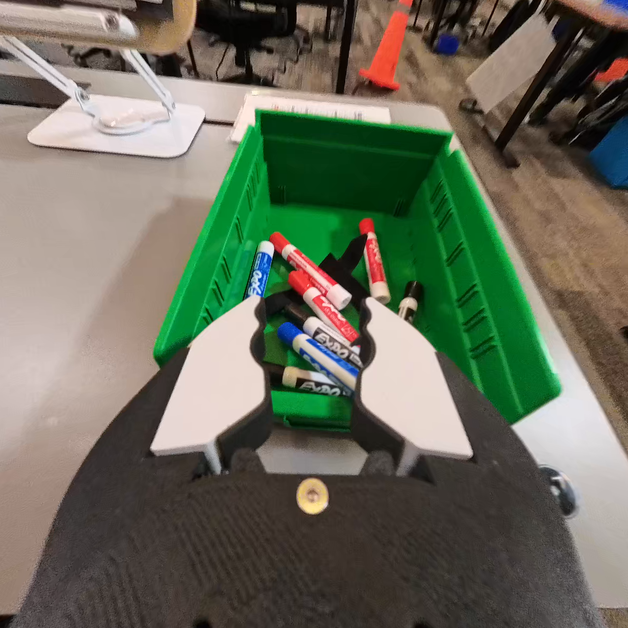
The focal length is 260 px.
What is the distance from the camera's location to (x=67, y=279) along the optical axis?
26.8 cm

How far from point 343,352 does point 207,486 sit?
0.176m

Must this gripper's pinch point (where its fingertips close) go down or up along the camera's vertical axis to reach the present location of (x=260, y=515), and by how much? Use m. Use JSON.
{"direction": "down", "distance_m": 0.043}

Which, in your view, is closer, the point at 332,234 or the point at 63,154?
the point at 332,234

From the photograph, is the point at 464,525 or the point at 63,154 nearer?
the point at 464,525

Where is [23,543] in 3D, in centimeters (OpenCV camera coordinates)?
(-18.1, 14.3, 16.4)

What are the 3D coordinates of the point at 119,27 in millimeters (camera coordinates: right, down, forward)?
(-195, -288, 265)

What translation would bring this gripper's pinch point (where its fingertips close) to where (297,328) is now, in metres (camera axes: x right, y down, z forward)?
(-0.015, 0.020, 0.098)

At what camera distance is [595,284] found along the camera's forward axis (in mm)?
1314

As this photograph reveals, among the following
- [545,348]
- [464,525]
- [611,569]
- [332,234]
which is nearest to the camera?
[464,525]

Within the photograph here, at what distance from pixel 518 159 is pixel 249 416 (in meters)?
2.645

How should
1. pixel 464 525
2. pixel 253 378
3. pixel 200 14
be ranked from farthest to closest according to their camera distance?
pixel 200 14, pixel 253 378, pixel 464 525

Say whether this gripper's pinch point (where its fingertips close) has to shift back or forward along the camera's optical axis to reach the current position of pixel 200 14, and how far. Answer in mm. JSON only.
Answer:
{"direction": "forward", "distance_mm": 1337}

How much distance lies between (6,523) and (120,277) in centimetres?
20.2

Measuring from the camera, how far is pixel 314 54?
2.772 meters

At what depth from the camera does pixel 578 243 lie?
1.467 meters

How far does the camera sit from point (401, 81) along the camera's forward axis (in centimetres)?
255.7

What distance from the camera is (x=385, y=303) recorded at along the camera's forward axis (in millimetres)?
276

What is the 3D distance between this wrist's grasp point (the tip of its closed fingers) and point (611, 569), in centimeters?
27.6

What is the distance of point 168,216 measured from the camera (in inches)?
12.92

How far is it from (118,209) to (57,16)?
6.95 inches

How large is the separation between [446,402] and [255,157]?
0.935 feet

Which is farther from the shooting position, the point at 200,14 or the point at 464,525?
the point at 200,14

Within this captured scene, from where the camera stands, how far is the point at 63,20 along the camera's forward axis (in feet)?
0.854

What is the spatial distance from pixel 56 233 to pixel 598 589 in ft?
1.856

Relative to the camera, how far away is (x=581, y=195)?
1.734m

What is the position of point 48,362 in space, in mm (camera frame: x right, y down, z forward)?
(-224, 41, 223)
